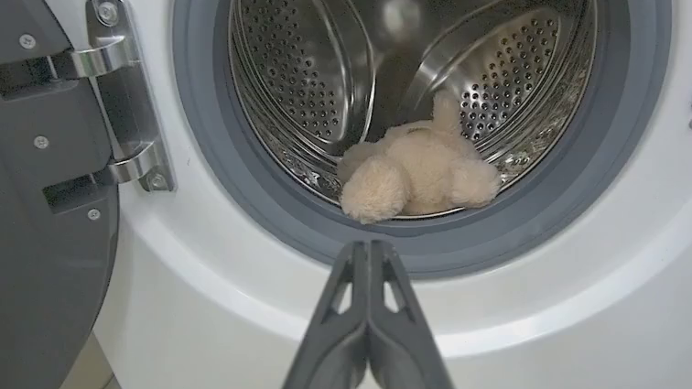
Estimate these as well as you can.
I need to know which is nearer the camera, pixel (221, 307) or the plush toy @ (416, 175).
pixel (221, 307)
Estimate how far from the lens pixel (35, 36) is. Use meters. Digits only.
0.264
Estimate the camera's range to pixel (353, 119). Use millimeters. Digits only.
710
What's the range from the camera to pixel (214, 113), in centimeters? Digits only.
34.1
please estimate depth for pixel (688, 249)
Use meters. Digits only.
0.328
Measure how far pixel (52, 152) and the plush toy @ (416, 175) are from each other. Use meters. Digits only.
0.320
